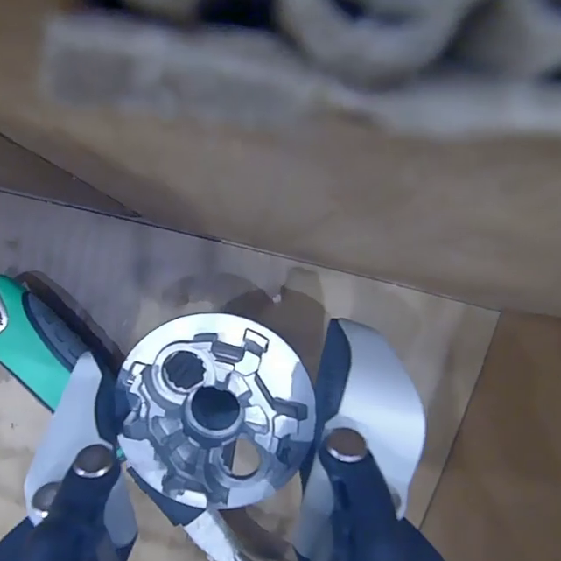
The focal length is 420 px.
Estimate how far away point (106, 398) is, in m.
0.107
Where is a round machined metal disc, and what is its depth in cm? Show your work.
Position in the image: (215, 400)
Endpoints: (216, 313), (216, 507)
Apparent span = 507 - 313 = 194 px
Actual span ≈ 5.0 cm
Distance = focal length × actual span / apparent span = 420 × 5.0 / 194 = 10.8 cm
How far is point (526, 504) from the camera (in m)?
0.130
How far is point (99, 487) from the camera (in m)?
0.082
